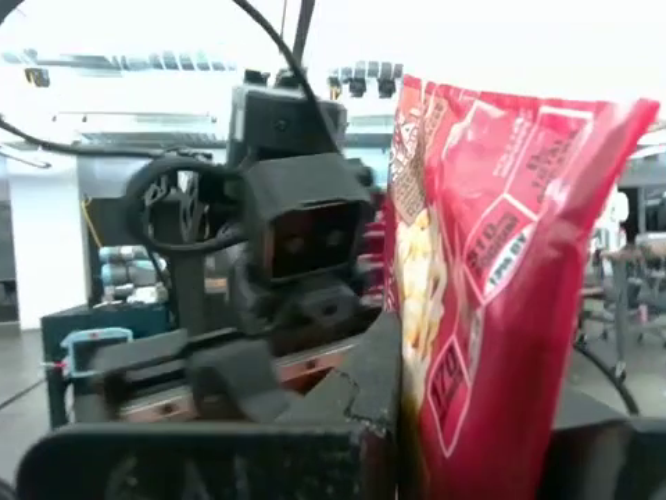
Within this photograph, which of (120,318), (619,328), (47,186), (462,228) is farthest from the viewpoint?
(47,186)

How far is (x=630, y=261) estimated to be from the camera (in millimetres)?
3198

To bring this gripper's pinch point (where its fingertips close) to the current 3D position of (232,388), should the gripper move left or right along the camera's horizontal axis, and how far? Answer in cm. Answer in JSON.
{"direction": "left", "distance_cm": 5.6}

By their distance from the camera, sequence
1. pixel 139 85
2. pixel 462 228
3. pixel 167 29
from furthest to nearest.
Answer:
pixel 139 85 > pixel 167 29 > pixel 462 228

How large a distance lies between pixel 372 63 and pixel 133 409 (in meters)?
4.421

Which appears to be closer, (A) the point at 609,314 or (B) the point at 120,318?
(B) the point at 120,318

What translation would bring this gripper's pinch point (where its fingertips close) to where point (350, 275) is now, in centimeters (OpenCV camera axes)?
(-1.1, -0.7, 10.7)

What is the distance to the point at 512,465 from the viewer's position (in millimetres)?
52

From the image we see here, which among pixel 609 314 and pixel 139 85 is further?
pixel 139 85

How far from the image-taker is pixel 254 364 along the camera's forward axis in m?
0.170

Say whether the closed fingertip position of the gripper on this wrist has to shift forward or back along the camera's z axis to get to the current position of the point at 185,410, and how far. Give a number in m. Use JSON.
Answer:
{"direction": "forward", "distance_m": 0.064}

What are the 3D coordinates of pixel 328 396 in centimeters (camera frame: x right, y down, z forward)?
(-0.1, 2.1, 6.4)

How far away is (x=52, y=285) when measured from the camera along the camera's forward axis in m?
5.104

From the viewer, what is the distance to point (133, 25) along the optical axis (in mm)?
3674

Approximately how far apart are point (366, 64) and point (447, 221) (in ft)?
14.763

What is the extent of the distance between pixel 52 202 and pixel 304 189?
5.725 meters

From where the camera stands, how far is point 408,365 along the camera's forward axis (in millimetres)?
80

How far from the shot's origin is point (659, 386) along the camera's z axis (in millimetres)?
2890

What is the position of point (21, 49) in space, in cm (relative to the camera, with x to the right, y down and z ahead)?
(-256.6, -166.2, 392.9)

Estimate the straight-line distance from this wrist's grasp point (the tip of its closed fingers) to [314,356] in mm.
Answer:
101

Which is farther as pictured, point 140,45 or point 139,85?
point 139,85

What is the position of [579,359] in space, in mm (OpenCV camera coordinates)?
(1975, 873, 3418)

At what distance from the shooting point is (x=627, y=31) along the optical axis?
3.523 m

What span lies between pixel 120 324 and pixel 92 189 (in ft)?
10.650

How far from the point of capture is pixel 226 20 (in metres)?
3.609

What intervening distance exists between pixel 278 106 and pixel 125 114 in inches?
198.77

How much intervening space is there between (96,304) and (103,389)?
267.5 cm
